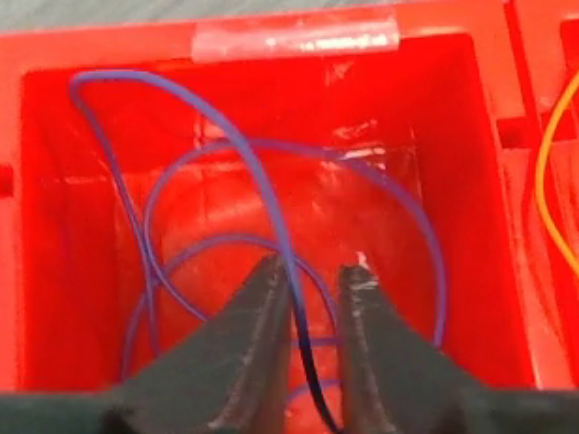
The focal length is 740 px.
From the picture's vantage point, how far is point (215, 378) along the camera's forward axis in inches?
3.46

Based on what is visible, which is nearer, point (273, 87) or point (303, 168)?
point (273, 87)

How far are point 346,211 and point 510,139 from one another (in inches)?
3.10

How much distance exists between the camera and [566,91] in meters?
0.157

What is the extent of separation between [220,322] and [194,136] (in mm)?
107

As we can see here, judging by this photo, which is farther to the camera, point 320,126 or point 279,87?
point 320,126

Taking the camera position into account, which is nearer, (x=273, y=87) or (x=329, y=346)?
(x=273, y=87)

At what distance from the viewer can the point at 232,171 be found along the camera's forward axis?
0.767ft

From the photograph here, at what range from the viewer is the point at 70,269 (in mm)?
183

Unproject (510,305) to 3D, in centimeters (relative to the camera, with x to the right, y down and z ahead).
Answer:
(4.7, 1.9, 15.4)

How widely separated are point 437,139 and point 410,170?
1.22 inches

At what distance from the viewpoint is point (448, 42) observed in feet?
0.545

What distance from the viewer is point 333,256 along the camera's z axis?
22.8cm

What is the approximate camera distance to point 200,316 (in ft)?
0.735

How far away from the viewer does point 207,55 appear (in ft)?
0.527

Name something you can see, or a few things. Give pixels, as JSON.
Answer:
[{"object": "blue cable", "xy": [138, 230]}]

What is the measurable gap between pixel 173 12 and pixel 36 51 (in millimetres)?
98

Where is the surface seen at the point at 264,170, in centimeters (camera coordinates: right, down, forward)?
(-0.8, -1.5, 23.1)
